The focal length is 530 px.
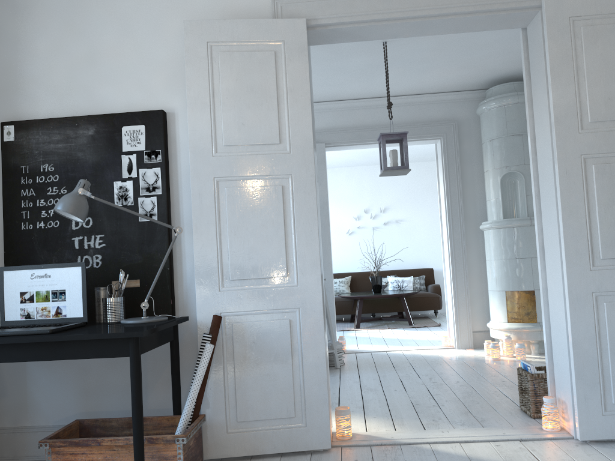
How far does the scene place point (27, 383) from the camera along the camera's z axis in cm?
301

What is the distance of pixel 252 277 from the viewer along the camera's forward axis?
9.25 feet

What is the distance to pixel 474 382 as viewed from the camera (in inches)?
165

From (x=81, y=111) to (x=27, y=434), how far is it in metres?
1.85

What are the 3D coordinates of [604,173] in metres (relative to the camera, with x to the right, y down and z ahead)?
(1.54, -0.35, 2.77)

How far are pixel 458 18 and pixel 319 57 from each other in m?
1.91

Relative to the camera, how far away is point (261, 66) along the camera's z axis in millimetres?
2887

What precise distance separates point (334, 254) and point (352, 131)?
4246 millimetres

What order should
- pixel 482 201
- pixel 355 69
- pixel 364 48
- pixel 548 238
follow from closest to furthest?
1. pixel 548 238
2. pixel 364 48
3. pixel 355 69
4. pixel 482 201

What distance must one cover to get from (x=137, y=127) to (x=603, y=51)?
8.32 ft

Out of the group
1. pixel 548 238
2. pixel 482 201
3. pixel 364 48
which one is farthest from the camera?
pixel 482 201

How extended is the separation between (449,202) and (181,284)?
12.2 ft

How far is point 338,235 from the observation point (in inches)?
391

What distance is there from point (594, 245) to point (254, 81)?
1986 mm

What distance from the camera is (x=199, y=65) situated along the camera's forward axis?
112 inches

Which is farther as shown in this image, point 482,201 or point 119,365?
point 482,201

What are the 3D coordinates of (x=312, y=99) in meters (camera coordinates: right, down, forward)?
(0.03, -0.86, 3.25)

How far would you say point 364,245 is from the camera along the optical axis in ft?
32.5

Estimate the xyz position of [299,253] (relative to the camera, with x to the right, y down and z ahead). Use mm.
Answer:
(-43, 68, 2851)

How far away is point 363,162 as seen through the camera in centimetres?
964

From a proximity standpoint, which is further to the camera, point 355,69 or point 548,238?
point 355,69

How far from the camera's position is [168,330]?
2.66 metres

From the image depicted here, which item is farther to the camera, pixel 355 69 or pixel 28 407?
pixel 355 69
